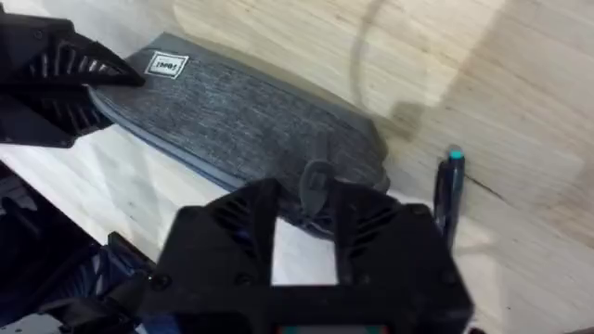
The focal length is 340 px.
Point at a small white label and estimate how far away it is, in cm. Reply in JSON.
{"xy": [165, 64], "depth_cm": 26.0}
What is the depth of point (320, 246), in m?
0.323
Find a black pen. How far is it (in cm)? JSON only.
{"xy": [450, 171], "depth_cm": 22.1}
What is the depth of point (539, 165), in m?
0.203
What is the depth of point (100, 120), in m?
0.261
